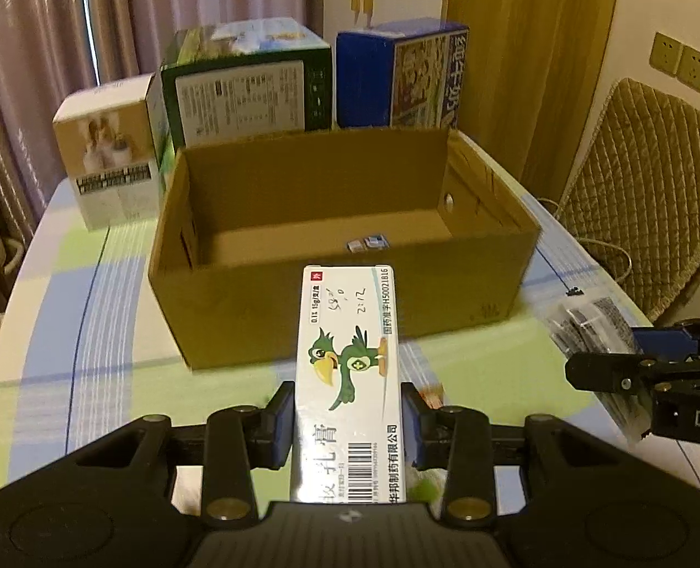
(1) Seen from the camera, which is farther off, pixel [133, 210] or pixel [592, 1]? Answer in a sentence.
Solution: Comparing pixel [592, 1] and pixel [133, 210], the more distant object is pixel [592, 1].
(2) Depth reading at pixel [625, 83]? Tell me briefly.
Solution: Pixel [625, 83] appears at a camera distance of 72.8 centimeters.
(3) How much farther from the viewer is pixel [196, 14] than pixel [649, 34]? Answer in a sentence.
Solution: Pixel [196, 14] is more remote from the camera than pixel [649, 34] by 46.7 centimeters.
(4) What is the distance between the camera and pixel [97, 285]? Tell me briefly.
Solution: The picture puts pixel [97, 285] at a depth of 44.9 centimeters.
